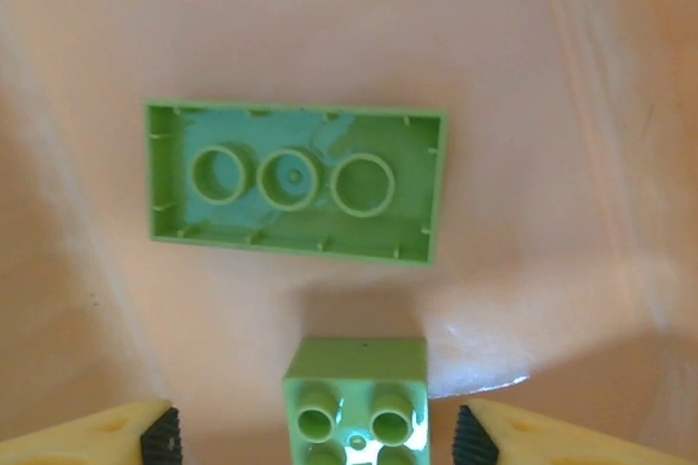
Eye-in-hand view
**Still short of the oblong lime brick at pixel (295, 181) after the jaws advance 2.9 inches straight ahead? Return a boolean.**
false

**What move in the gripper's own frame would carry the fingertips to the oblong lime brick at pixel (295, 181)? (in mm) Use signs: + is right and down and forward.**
[-5, -35, 33]

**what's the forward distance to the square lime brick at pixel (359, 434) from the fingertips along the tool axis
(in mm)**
11

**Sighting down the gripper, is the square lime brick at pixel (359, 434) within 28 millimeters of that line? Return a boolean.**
true

